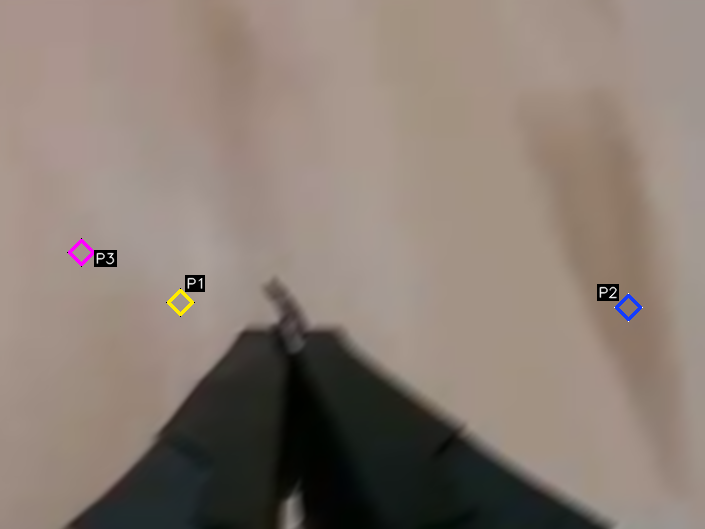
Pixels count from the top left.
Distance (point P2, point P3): 15.2 centimetres
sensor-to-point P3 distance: 22.2 centimetres
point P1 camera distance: 22.4 centimetres
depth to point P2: 24.8 centimetres
